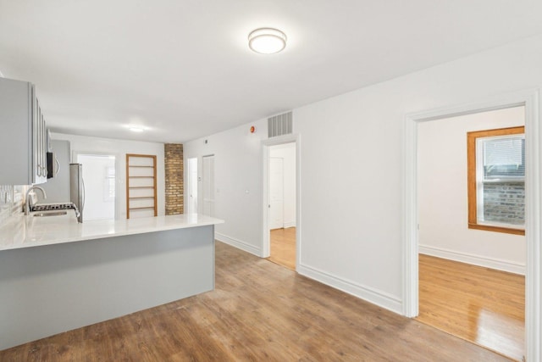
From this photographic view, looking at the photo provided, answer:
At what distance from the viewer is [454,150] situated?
4500 mm

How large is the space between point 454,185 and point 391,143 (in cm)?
251

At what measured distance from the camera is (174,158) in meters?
7.86

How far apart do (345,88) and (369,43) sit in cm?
104

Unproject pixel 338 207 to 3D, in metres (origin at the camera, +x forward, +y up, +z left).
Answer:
(3.41, -0.34, -0.88)

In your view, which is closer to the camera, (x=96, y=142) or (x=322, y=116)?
(x=322, y=116)

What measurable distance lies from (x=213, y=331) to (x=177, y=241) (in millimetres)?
1119

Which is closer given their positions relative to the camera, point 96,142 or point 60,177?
point 60,177

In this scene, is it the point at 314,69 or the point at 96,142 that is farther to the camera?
the point at 96,142

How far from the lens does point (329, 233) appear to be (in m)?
3.54

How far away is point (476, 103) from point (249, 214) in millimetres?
3823

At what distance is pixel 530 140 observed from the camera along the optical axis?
1980 millimetres

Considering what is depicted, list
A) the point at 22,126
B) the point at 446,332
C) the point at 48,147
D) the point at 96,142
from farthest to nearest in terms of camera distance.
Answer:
the point at 96,142 → the point at 48,147 → the point at 446,332 → the point at 22,126

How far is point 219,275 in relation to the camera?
153 inches

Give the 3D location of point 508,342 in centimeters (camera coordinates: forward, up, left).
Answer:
(227, -140, -206)

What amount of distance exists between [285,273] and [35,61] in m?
3.81

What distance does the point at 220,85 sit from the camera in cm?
304

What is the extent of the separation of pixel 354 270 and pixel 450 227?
250 centimetres

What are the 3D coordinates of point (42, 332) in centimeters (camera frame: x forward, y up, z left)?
(238, -138, 208)

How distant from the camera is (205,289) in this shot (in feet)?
11.0

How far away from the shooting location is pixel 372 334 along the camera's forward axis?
7.96 feet

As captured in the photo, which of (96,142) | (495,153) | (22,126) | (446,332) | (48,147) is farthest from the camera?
(96,142)

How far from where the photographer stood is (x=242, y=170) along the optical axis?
17.3ft
